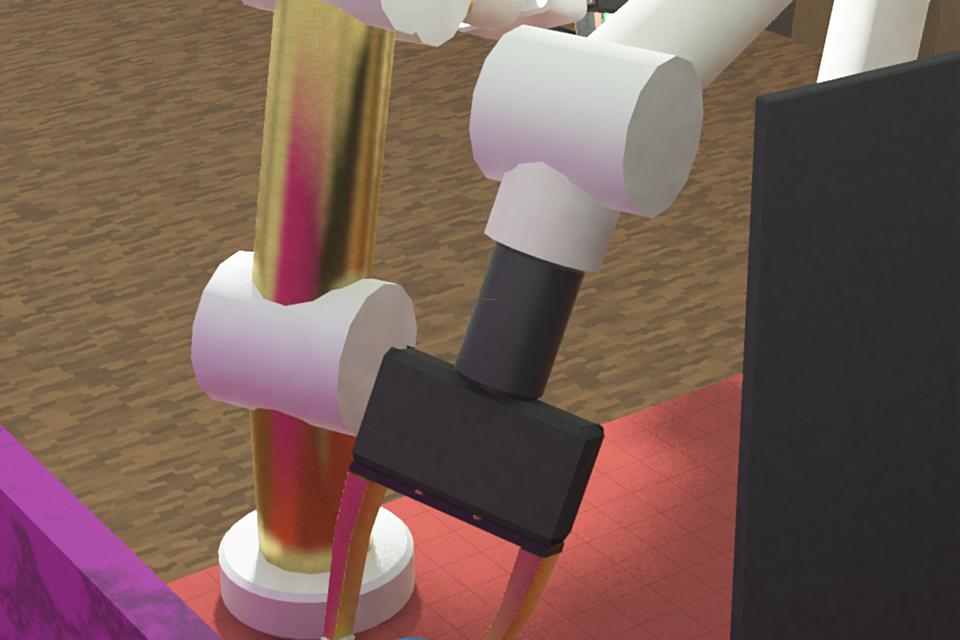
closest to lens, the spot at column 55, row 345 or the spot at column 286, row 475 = The spot at column 286, row 475.
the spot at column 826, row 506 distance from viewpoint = 1.0 m.
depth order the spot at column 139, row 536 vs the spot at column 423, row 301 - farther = The spot at column 423, row 301.
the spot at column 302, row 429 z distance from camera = 1.3 m.
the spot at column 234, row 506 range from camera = 2.9 m.
